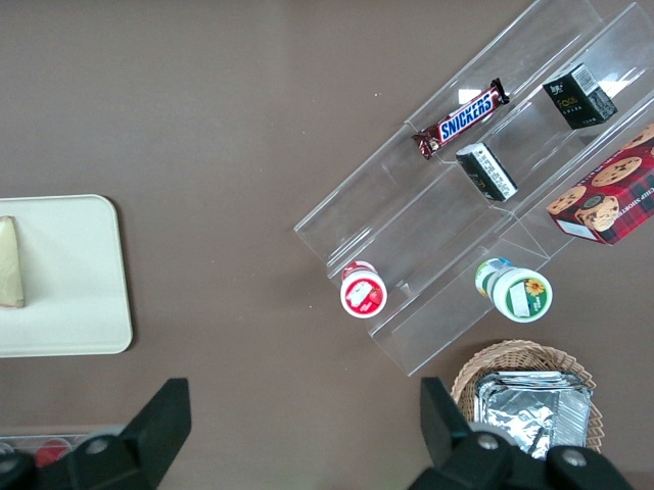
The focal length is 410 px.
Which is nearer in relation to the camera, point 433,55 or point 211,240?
point 433,55

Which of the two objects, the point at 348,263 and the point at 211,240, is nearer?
the point at 348,263

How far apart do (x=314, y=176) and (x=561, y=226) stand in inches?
13.19

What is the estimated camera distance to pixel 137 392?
686 millimetres

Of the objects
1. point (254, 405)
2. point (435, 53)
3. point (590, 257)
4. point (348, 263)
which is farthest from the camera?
point (254, 405)

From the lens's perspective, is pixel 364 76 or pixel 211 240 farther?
pixel 211 240

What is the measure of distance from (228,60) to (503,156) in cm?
42.4

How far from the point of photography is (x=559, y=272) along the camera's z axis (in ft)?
2.08

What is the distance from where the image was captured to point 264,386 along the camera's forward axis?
2.202 feet

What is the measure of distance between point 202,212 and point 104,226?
154 millimetres

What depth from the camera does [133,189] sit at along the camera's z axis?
0.62 meters

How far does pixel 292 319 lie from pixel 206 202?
0.744ft

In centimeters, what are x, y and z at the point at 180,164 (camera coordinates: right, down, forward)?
(-23.2, -11.7, 61.6)

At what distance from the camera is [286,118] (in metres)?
0.60

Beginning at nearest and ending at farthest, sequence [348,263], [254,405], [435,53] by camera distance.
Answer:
[348,263], [435,53], [254,405]

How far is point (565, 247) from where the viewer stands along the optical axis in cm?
60.4

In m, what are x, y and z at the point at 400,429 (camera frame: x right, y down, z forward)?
(0.111, 0.313, 0.678)

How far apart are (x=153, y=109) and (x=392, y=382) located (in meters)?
0.56

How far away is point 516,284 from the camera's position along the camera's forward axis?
376mm

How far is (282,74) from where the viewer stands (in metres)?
0.59

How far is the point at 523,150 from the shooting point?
59.7 centimetres

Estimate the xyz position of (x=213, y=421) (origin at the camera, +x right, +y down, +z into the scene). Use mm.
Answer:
(-202, 301, 684)

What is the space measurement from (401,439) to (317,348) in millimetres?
212
